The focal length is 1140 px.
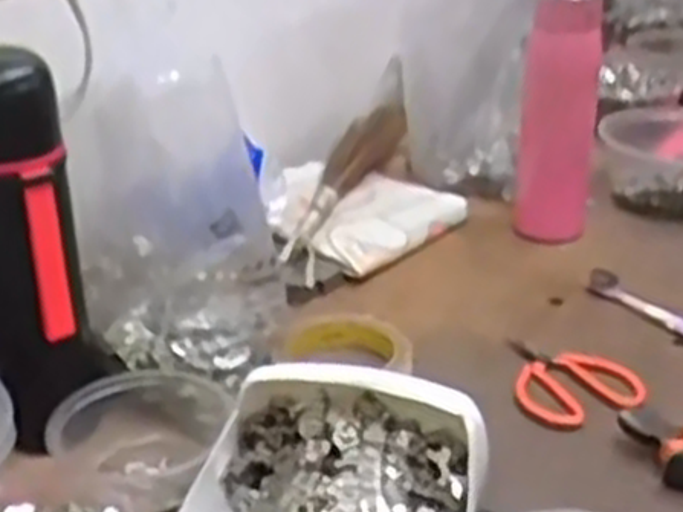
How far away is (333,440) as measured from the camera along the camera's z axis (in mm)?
628

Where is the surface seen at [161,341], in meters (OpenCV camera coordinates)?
(-0.117, 0.055, 0.739)

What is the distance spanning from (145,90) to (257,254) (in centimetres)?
14.2

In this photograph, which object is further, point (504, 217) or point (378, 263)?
point (504, 217)

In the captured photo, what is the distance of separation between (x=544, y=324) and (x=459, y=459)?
0.820 feet

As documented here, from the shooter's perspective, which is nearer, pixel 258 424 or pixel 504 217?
pixel 258 424

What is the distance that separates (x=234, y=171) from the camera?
742 millimetres

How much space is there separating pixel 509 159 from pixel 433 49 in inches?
5.48

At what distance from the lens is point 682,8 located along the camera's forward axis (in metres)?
1.60

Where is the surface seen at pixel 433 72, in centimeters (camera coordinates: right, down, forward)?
(9.4, -18.8, 116.6)

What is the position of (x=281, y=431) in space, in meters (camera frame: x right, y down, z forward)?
(-0.035, 0.103, 0.666)

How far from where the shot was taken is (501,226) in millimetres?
1030

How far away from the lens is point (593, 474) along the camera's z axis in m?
0.71

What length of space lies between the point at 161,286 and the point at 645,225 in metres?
0.45

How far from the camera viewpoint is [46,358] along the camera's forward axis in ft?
2.42

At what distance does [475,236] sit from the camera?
1.02 metres

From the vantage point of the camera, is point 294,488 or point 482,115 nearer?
point 294,488

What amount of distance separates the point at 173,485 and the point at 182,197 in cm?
18.8

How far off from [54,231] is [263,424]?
16.4 cm

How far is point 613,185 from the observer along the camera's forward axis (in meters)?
1.08

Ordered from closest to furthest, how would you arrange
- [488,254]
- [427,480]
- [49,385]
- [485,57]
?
[427,480] < [49,385] < [488,254] < [485,57]

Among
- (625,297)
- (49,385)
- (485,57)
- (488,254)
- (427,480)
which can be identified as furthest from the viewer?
(485,57)

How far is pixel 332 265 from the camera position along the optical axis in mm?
927
